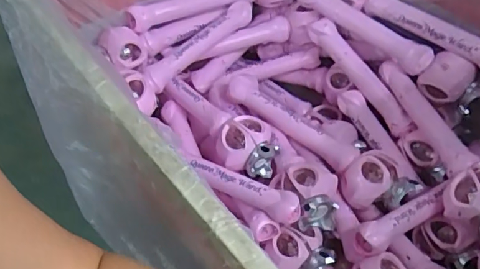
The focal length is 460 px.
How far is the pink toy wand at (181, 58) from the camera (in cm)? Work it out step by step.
Endpoints: (136, 104), (246, 1)
True span ≈ 27.8 cm
Apparent span = sqrt((246 - 136)^2 + (104 - 1)^2) = 151 px
Distance from the camera = focal length * true span / apparent span = 460 * 27.8 / 151 = 84.7 cm
